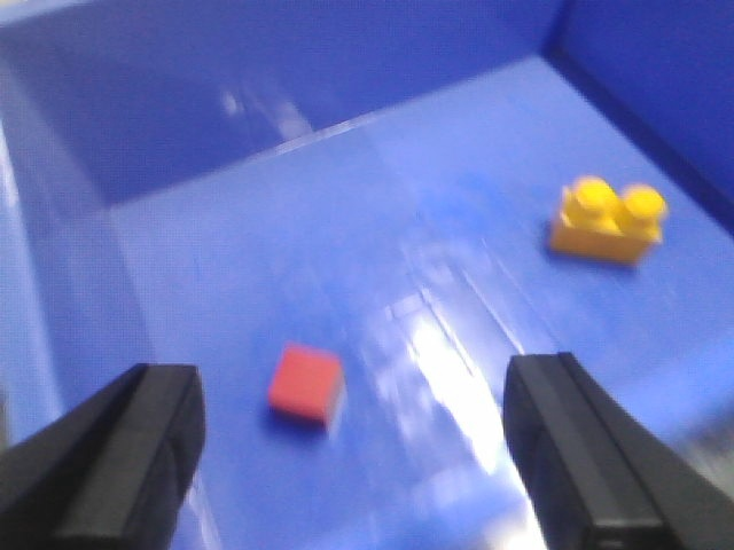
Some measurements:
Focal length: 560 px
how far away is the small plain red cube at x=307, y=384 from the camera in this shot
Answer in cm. Depth: 32.1 cm.
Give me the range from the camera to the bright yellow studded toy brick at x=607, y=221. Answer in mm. It's 371 mm away.
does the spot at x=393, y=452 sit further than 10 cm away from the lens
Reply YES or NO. YES.
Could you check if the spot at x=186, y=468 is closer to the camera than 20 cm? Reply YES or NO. YES.
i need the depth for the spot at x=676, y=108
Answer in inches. 16.7 in.
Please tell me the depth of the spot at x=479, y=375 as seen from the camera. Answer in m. 0.347 m from the camera.
